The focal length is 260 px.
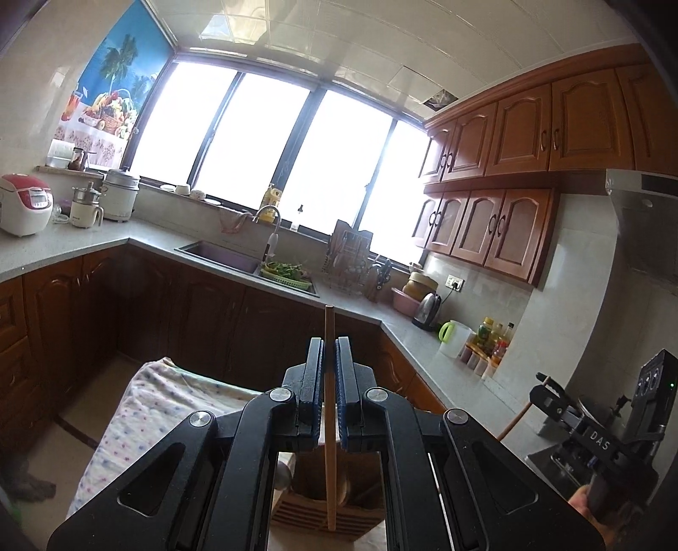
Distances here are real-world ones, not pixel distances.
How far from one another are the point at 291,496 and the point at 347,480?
0.071 metres

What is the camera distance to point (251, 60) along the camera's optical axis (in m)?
1.516

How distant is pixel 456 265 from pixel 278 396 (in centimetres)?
188.4

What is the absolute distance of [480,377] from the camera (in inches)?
38.24

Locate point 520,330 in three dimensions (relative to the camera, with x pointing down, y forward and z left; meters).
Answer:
(0.210, 0.827, -0.784)

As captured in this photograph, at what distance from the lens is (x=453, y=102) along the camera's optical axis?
1317mm

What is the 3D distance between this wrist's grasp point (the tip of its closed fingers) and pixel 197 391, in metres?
0.473

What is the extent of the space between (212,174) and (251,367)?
142.5cm

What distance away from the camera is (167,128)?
157.5 centimetres

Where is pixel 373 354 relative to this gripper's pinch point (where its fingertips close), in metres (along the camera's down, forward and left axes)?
(0.360, 1.180, -0.247)

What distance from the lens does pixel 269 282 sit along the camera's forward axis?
1.279 metres

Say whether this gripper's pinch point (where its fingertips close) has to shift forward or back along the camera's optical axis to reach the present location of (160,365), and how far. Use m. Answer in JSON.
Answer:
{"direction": "forward", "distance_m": 0.338}

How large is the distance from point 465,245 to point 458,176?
0.394 metres

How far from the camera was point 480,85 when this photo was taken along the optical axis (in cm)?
101.4

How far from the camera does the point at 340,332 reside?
134.1 centimetres

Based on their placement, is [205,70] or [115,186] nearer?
[115,186]

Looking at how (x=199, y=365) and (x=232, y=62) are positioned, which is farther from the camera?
(x=232, y=62)

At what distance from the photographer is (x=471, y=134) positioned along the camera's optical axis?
1209 mm

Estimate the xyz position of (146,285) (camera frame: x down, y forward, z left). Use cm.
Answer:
(3.9, 113.2, 93.6)

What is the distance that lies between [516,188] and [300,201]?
1.451 meters

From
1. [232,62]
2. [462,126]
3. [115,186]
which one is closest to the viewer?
[115,186]

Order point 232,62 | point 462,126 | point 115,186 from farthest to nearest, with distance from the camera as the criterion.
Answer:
point 232,62 > point 462,126 > point 115,186

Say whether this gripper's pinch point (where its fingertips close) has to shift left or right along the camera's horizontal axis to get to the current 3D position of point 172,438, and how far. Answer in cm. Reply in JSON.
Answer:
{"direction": "left", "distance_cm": 3.9}

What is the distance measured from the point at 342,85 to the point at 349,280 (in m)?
1.561

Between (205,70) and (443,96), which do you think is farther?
(205,70)

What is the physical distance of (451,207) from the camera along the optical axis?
4.887ft

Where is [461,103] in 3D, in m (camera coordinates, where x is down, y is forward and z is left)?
(-1.148, 1.266, -0.888)
